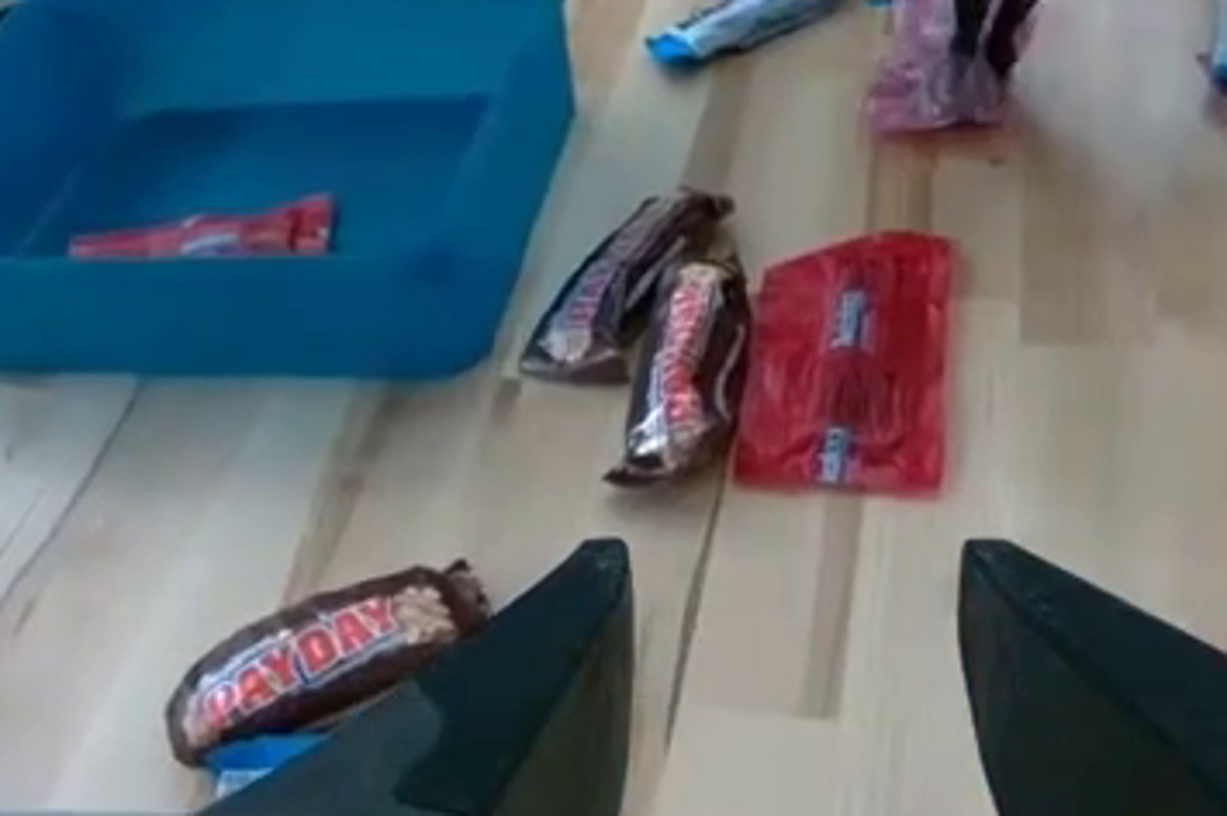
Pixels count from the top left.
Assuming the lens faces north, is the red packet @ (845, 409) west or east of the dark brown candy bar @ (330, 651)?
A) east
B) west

A) east

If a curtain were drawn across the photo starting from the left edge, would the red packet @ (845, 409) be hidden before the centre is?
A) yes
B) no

B) no

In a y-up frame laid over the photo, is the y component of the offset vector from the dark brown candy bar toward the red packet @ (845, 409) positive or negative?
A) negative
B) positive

B) positive

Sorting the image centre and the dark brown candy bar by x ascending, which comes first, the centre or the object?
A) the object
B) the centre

A) the object

